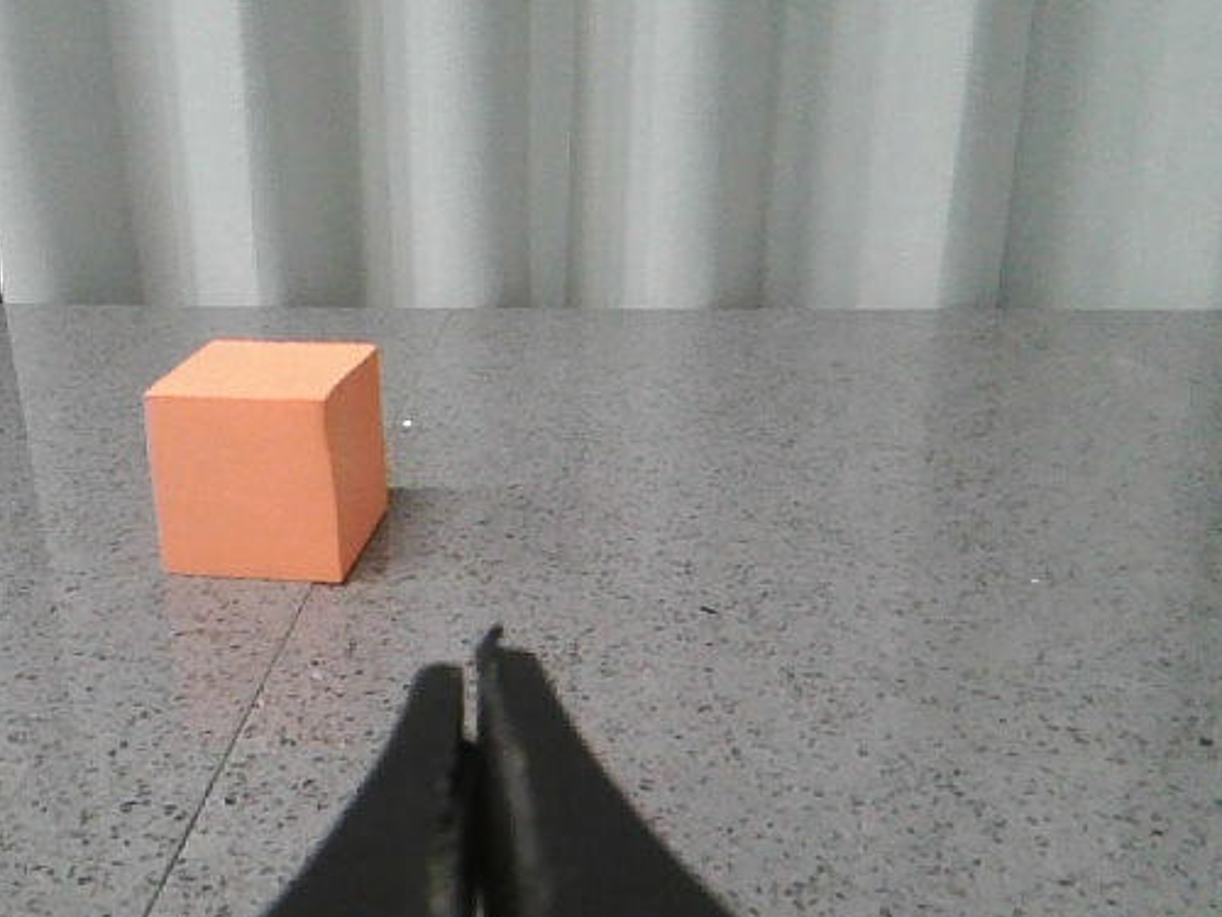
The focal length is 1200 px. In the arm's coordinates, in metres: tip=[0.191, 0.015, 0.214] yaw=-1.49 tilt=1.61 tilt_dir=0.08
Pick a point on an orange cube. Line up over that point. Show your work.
Orange cube: pixel (265, 463)
Spot straight below the gripper: below the image
Error right in the image ≈ -0.067 m
Error up in the image ≈ 0.249 m
Image right, in the arm's axes = (cos(yaw), sin(yaw)) = (cos(-1.49), sin(-1.49)) = (0.081, -0.997)
Image up, in the arm's axes = (-sin(yaw), cos(yaw)) = (0.997, 0.081)
Move = error right · image right + error up · image up = -0.067 · (0.081, -0.997) + 0.249 · (0.997, 0.081) = (0.243, 0.087) m
New position = tip + move = (0.191, 0.015) + (0.243, 0.087) = (0.434, 0.102) m
Distance to move = √(0.243² + 0.087²) = 0.258 m
Already lined up (within 0.02 m)? 0.258 ≥ 0.02, so no
